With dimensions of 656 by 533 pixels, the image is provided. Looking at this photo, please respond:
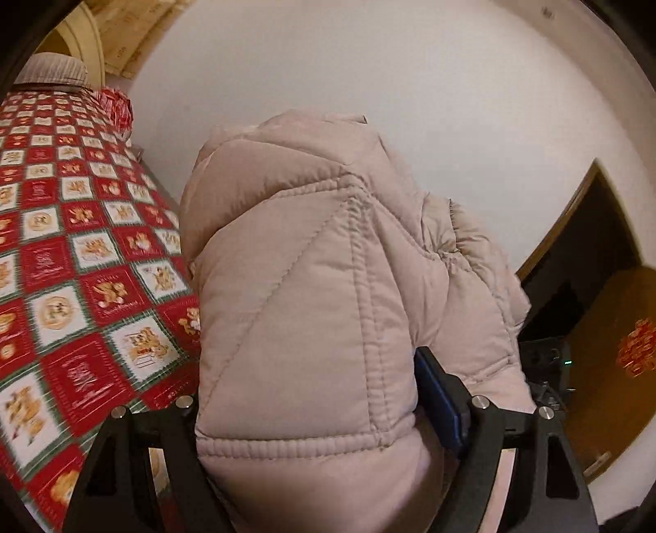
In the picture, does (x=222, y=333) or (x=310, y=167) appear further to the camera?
(x=310, y=167)

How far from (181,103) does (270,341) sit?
1.989 metres

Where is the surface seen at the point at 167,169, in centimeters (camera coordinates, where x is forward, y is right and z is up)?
(137.4, -116.5, 79.1)

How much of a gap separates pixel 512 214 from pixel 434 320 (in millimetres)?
1167

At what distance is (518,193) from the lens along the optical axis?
2.877ft

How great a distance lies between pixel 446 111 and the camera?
0.881 metres

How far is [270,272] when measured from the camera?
0.097 metres

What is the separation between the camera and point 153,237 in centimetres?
38.6

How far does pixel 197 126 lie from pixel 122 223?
4.464 feet

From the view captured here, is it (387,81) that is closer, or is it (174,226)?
(174,226)

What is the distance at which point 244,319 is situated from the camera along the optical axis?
0.090 metres

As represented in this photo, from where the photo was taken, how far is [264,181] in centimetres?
11.3

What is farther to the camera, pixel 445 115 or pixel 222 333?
pixel 445 115

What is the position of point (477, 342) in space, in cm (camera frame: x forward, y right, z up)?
(12.2, 8.3, -3.4)

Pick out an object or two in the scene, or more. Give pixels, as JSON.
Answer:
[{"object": "wooden door", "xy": [615, 340]}, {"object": "white wall", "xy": [369, 62]}, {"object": "striped pillow", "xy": [53, 70]}, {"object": "red ornament", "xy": [638, 353]}, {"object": "cream headboard", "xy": [82, 41]}]

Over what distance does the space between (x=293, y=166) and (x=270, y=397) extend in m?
0.102

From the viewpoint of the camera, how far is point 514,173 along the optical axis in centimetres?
85.7

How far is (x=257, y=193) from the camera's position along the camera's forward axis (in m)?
0.113
